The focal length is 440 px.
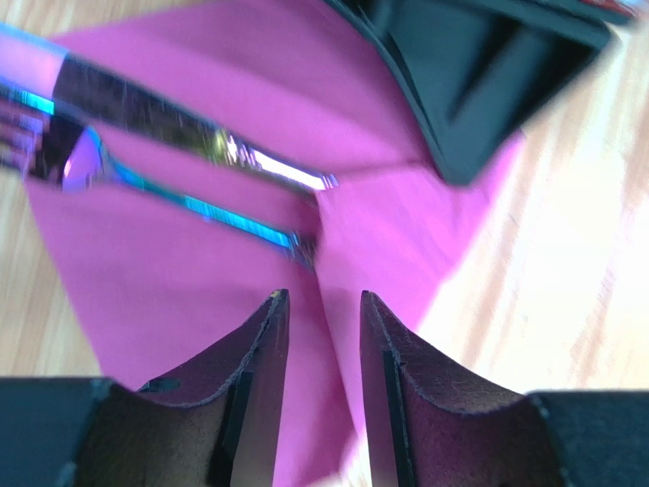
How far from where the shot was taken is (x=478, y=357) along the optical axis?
0.673 ft

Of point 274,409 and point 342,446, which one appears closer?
point 274,409

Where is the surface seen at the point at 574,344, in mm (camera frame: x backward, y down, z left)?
(-216, 50, -125)

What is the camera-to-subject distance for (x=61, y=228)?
16.2 cm

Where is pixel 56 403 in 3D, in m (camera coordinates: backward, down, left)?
(-0.032, 0.012, 0.020)

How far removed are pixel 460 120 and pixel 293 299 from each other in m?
0.095

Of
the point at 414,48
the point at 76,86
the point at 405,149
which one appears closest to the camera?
the point at 414,48

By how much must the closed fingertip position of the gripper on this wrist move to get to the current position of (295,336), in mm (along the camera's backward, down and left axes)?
(-37, 19, 12)

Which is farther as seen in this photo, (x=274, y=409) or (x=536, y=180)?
(x=536, y=180)

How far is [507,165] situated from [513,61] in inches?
2.92

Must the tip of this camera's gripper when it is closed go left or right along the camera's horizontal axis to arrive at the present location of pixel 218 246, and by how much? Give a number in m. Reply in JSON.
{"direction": "left", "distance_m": 0.042}

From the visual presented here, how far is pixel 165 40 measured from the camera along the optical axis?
163 mm

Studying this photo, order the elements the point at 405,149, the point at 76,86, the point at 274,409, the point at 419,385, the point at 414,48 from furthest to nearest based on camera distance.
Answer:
1. the point at 405,149
2. the point at 76,86
3. the point at 414,48
4. the point at 274,409
5. the point at 419,385

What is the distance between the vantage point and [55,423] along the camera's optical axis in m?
0.031

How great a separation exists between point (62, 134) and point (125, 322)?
0.073 metres

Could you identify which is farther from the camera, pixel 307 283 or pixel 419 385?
pixel 307 283

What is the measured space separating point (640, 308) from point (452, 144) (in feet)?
0.486

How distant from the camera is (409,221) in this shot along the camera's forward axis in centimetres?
19.1

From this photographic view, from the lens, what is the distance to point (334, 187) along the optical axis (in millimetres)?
179

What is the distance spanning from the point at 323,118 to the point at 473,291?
10.3 centimetres

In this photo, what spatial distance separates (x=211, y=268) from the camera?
0.574 feet

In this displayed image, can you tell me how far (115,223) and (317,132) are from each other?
8.6 cm

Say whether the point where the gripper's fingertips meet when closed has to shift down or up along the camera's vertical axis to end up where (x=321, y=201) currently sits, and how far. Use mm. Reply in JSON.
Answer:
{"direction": "up", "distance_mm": 37}

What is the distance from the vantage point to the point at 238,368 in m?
0.083

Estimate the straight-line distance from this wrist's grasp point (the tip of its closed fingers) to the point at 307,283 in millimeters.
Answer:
34

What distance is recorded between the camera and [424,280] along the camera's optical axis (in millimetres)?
195

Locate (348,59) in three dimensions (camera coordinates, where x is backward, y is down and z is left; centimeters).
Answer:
(-17.8, -7.5, -1.0)
